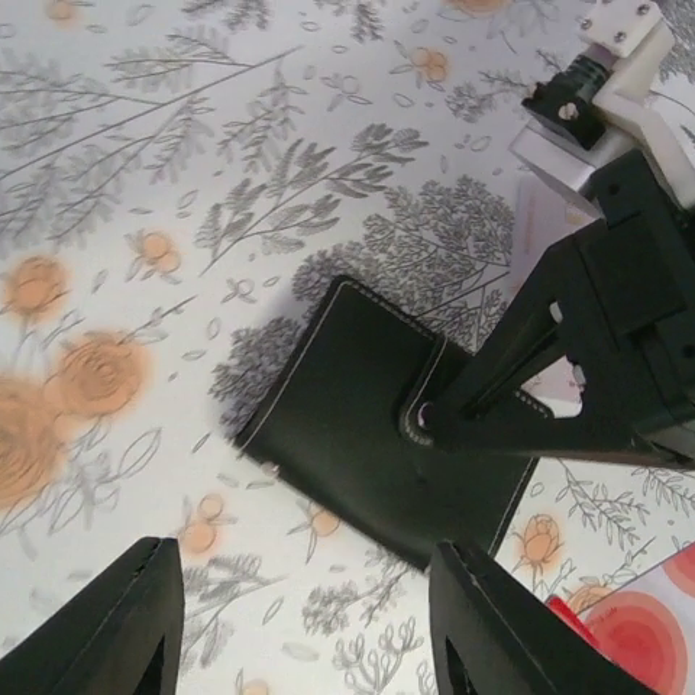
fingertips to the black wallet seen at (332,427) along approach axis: 12.2 centimeters
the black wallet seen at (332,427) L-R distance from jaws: 0.9 centimeters right
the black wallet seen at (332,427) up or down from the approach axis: down
